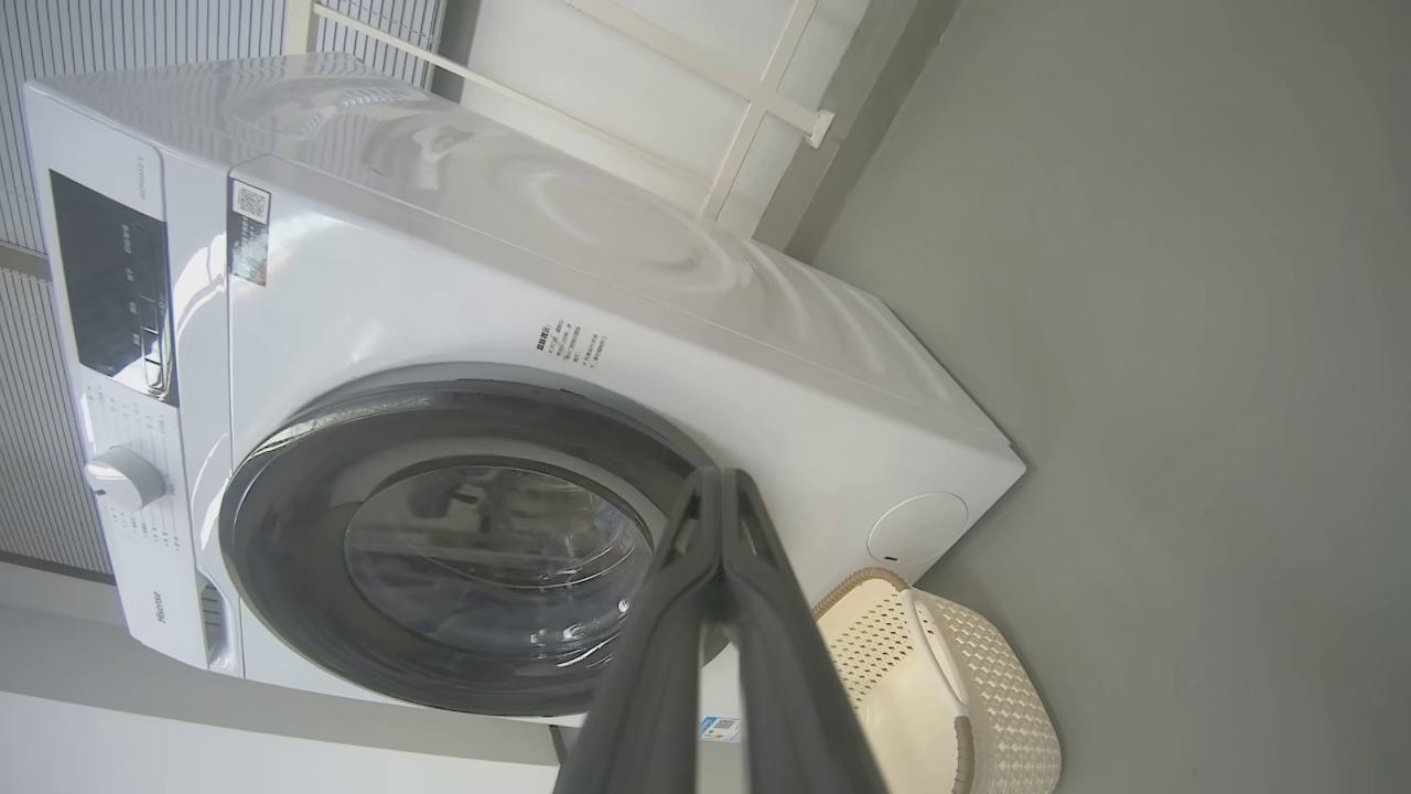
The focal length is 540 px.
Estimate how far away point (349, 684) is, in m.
0.592
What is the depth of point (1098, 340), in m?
0.529
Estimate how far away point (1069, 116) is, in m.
0.653
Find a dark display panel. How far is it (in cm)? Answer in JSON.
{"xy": [110, 288], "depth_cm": 36.4}
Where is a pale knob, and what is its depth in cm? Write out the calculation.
Position in the image: (125, 480)
Opposite edges: (108, 450), (143, 508)
Size in the image = √((143 - 108)² + (508 - 450)²) = 68 px
Real size ≈ 5.5 cm
Distance from the camera = focal length · real size / size in the image = 540 · 5.5 / 68 = 43.7 cm
